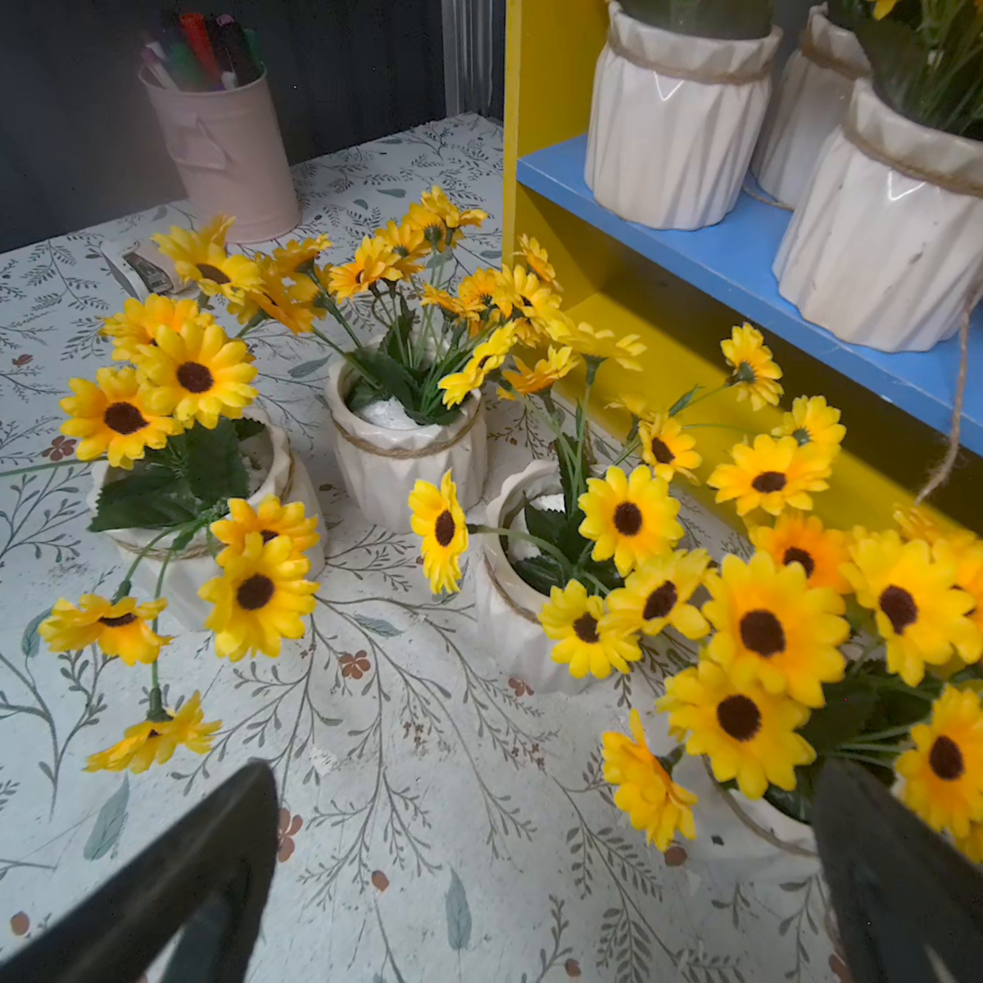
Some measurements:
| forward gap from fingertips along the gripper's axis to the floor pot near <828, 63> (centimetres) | 30 |
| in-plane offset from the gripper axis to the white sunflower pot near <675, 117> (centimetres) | right: 6, up: 12 |
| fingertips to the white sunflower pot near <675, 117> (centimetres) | 29 |
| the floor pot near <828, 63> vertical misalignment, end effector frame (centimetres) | up: 14 |
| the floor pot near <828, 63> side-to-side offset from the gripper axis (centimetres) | right: 14 |
